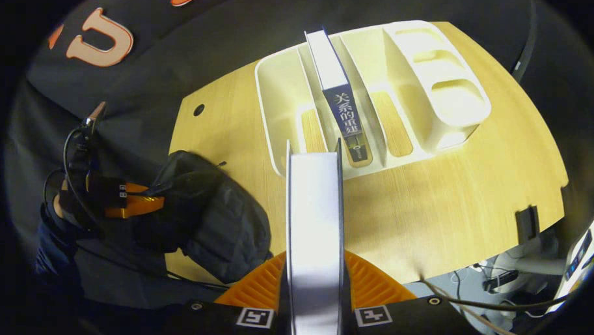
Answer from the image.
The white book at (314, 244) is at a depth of 118 millimeters.
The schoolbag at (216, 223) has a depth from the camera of 437 millimeters.
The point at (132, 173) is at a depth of 691 millimeters.
